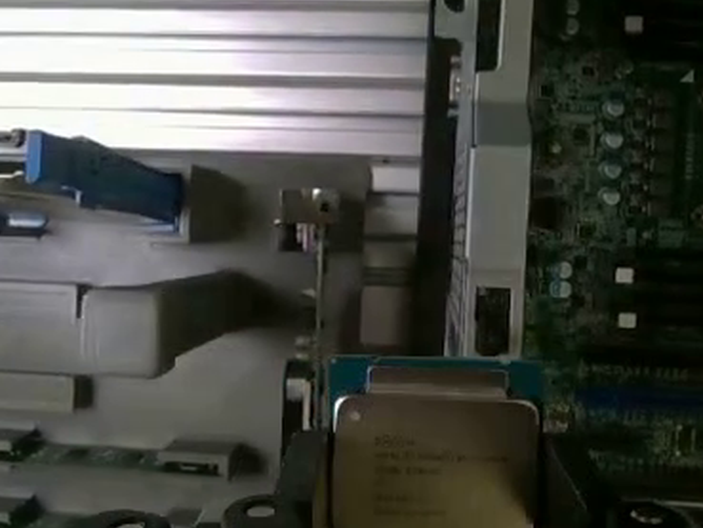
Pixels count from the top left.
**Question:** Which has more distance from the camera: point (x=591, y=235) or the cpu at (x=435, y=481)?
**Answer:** It's point (x=591, y=235).

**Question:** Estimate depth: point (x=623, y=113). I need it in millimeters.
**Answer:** Depth: 352 millimeters.

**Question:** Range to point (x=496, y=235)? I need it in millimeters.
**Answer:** Looks like 211 millimeters.

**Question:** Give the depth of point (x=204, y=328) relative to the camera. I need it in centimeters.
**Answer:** It's 30.5 centimeters away.

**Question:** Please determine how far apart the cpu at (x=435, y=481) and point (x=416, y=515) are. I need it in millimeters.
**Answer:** About 7 millimeters apart.

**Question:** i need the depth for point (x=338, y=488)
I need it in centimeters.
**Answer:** Point (x=338, y=488) sits about 14.2 centimeters away.

